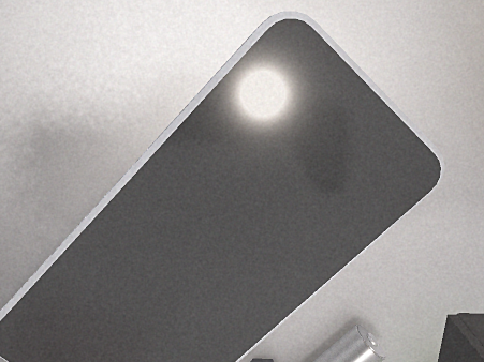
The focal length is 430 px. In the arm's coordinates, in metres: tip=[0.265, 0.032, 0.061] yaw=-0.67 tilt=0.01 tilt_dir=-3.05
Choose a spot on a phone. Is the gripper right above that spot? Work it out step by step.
Phone: at (228, 215)
Going straight down, the gripper lands at: (207, 226)
Gap right in the image: about 0.006 m
Gap up in the image: about 0.004 m
Image right, in the arm's axes = (cos(yaw), sin(yaw)) = (cos(-0.67), sin(-0.67)) = (0.784, -0.621)
Image up, in the arm's axes = (-sin(yaw), cos(yaw)) = (0.621, 0.784)
Move = gap right * image right + gap up * image up = 0.006 * (0.784, -0.621) + 0.004 * (0.621, 0.784) = (0.007, -0.001) m
New position = tip + move = (0.265, 0.032) + (0.007, -0.001) = (0.272, 0.031) m
Length of the move = sqrt(0.007^2 + (-0.001)^2) = 0.007 m
Lined up (within 0.02 m)? 0.007 < 0.02, so yes
